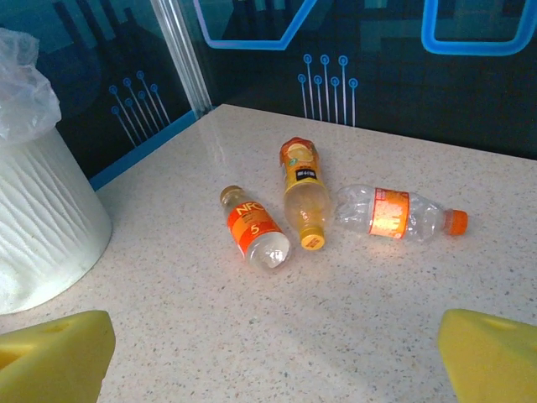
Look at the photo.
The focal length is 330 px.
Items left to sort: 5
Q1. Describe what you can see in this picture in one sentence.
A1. Three plastic bottles lie on a pale speckled surface in front of dark panels with blue designs, with a white bin on the left and my yellow gripper fingers at the bottom corners.

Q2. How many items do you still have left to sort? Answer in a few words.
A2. 5 items left

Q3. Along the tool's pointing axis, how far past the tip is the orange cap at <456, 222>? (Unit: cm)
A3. 26.9 centimeters

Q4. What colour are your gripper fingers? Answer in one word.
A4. Yellow

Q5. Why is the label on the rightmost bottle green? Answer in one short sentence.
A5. The label on that bottle is orange, not green.

